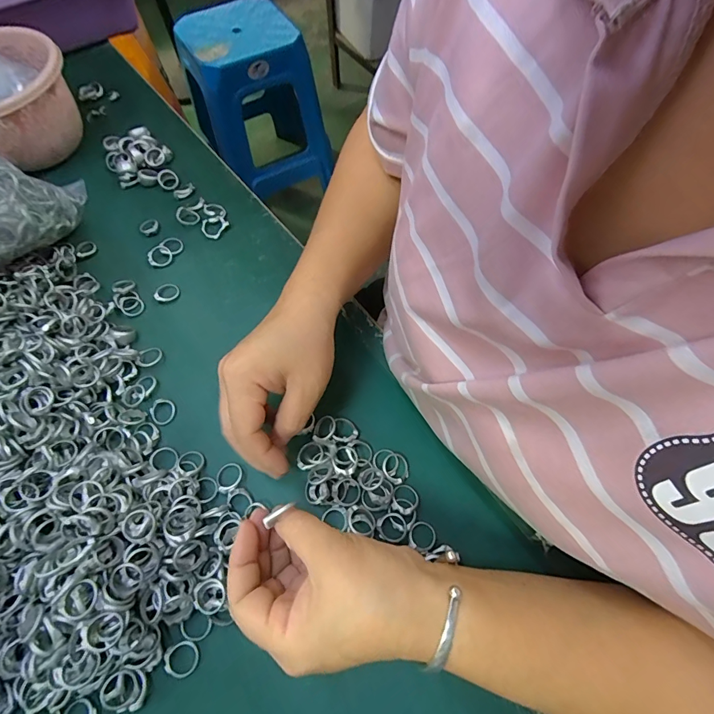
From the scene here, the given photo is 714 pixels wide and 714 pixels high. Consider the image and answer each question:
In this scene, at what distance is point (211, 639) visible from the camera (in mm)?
264

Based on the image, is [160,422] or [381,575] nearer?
[381,575]

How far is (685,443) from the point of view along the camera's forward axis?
0.132 m

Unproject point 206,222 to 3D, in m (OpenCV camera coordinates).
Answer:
(-0.159, -0.142, 0.416)

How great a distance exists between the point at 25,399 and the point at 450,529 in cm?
33.1

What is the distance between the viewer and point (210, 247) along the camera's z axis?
40.8 cm

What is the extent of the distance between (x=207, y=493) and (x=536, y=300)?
26.7 centimetres

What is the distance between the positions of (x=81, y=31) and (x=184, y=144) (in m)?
0.237

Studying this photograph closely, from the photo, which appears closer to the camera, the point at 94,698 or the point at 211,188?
the point at 94,698

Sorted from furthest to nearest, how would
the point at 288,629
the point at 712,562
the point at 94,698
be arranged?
the point at 94,698 → the point at 288,629 → the point at 712,562

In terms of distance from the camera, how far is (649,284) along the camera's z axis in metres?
0.130

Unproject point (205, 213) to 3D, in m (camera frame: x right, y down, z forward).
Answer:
(-0.160, -0.152, 0.418)

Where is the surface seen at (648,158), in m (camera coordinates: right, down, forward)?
(0.098, -0.067, 0.132)

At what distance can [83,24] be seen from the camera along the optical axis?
1.670ft

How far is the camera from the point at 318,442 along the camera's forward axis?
30.9cm

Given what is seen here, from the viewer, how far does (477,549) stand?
281 millimetres

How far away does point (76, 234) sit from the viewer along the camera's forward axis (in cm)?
41.6

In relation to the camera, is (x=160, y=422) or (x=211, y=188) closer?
(x=160, y=422)

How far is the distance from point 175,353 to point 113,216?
0.631 ft

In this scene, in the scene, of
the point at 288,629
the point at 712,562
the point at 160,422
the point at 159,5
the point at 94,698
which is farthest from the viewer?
the point at 159,5

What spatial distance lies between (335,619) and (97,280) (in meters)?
0.375

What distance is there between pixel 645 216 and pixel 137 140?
51.3 cm

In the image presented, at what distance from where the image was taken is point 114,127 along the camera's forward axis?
18.38 inches
